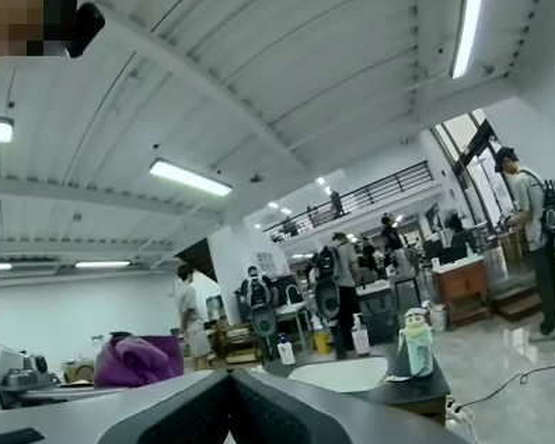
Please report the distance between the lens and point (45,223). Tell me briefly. 2.03 m from the camera.
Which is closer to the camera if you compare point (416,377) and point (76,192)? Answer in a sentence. The closer one is point (416,377).
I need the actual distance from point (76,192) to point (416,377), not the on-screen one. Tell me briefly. ~3.24 m
